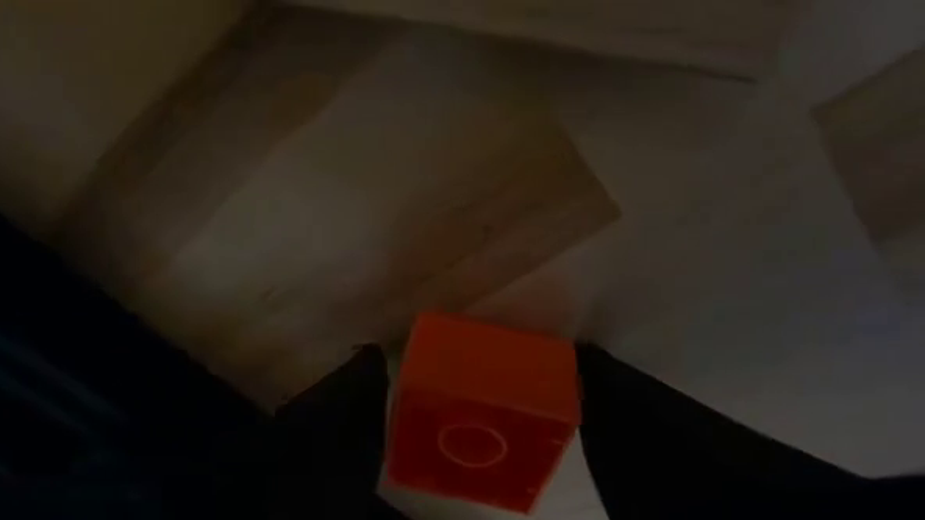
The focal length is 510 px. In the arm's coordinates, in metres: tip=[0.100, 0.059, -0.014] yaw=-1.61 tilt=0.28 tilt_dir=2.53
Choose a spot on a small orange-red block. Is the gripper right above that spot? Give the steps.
Small orange-red block: at (482, 409)
Where the gripper would land: (488, 373)
Gap right in the picture ≈ 0.001 m
Gap up in the picture ≈ 0.010 m, ignoring height (the point only appears below the landing spot because of the viewpoint)
Picture right, in the arm's axes = (cos(yaw), sin(yaw)) = (cos(-1.61), sin(-1.61)) = (-0.039, -0.999)
Picture up, in the arm's axes = (-sin(yaw), cos(yaw)) = (0.999, -0.039)
Move = gap right * picture right + gap up * picture up = 0.001 * (-0.039, -0.999) + 0.010 * (0.999, -0.039) = (0.010, -0.001) m
Goal = tip + move = (0.100, 0.059) + (0.010, -0.001) = (0.110, 0.058) m
Distance to move = sqrt(0.010^2 + (-0.001)^2) = 0.010 m
Lined up (within 0.02 m)? 0.010 < 0.02, so yes
